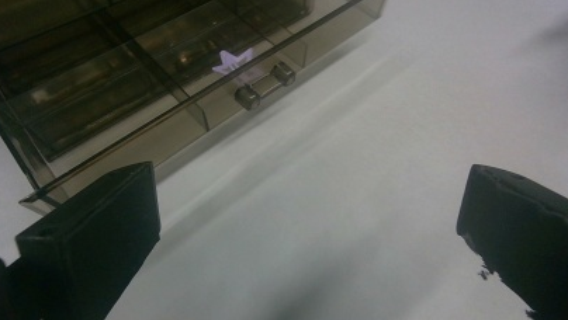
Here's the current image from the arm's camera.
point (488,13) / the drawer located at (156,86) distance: 29 centimeters
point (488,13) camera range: 27 centimeters
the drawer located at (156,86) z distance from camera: 21 centimeters
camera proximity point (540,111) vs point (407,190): point (407,190)
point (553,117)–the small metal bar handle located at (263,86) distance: 20 centimeters
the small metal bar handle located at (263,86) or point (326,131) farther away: point (326,131)
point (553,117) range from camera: 21 centimeters
